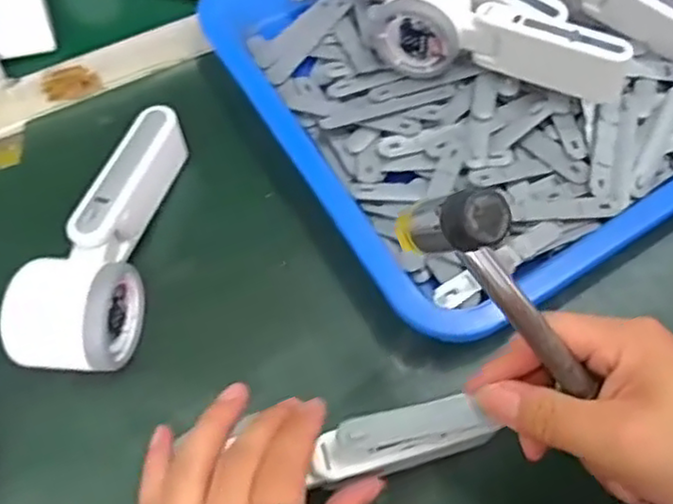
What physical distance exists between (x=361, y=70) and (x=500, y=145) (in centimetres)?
11.3

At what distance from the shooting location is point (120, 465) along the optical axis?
38.5 cm

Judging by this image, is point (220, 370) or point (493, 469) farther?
point (220, 370)

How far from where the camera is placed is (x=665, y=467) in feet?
0.853

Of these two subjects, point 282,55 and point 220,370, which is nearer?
point 220,370

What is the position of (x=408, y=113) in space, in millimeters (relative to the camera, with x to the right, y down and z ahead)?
(50, -94, 453)

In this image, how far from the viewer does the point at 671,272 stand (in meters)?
0.419

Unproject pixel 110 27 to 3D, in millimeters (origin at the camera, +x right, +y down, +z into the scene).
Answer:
(-190, -193, 602)

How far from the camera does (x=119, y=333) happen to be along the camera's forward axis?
39.9cm

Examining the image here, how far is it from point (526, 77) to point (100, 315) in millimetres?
305

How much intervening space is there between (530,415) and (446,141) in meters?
0.207

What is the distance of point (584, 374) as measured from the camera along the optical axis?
11.46 inches

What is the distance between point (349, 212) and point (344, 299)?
0.055 m

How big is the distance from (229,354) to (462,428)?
0.145m

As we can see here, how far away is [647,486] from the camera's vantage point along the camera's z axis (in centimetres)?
27.0

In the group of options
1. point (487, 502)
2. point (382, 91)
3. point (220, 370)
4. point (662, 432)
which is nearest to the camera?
point (662, 432)

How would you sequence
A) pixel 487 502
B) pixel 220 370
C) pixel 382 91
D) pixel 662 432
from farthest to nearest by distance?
pixel 382 91
pixel 220 370
pixel 487 502
pixel 662 432

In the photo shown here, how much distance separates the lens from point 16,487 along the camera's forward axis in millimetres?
381

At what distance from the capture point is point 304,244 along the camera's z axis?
0.443m

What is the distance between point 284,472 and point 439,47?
28.5cm

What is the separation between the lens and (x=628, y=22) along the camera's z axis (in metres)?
0.464

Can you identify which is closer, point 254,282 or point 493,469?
point 493,469

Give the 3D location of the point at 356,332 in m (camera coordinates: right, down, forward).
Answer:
(0.014, 0.049, 0.417)
